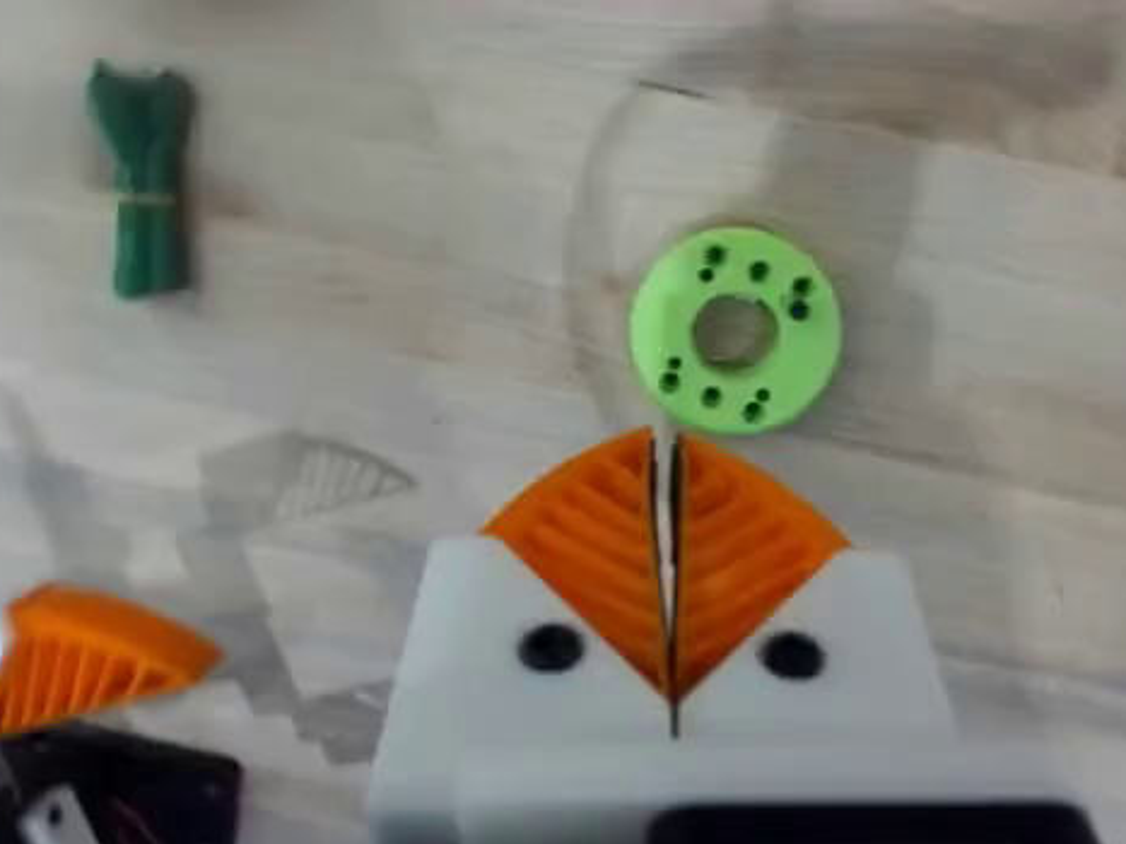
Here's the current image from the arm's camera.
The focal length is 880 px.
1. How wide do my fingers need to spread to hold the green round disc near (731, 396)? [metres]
approx. 0.088 m
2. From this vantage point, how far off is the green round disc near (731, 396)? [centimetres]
approx. 37.9 cm
